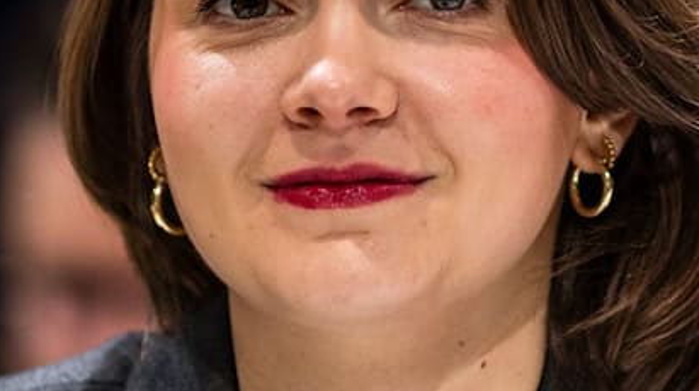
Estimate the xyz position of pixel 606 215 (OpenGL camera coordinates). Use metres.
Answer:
(0.25, -0.02, -4.43)

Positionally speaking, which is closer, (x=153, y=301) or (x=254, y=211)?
(x=254, y=211)

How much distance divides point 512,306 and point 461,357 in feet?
0.33

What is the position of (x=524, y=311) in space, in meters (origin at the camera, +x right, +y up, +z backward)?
(0.17, -0.11, -4.33)

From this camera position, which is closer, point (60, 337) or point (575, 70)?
point (575, 70)

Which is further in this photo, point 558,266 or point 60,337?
point 60,337

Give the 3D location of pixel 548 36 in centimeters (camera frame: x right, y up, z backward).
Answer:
(17, 14, -394)

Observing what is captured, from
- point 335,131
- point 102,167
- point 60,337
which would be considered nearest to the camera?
point 335,131

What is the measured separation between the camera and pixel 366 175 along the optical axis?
3.86m

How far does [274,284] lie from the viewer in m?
3.92

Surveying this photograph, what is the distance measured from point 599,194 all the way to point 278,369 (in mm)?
362

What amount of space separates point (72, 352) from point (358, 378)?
6.58 ft

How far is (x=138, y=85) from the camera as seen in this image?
4.40 m

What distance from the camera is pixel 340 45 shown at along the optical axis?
384 cm

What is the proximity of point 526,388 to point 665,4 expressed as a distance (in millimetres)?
455

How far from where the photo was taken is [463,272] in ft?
13.0

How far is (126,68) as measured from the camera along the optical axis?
4449mm

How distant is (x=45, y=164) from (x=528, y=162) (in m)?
2.44

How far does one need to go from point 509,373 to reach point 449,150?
0.47 metres

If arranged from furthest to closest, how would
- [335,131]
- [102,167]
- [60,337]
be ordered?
[60,337]
[102,167]
[335,131]

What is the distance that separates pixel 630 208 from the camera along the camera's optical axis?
4418mm

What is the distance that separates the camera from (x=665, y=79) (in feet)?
13.4

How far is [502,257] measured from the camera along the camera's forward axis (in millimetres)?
4015
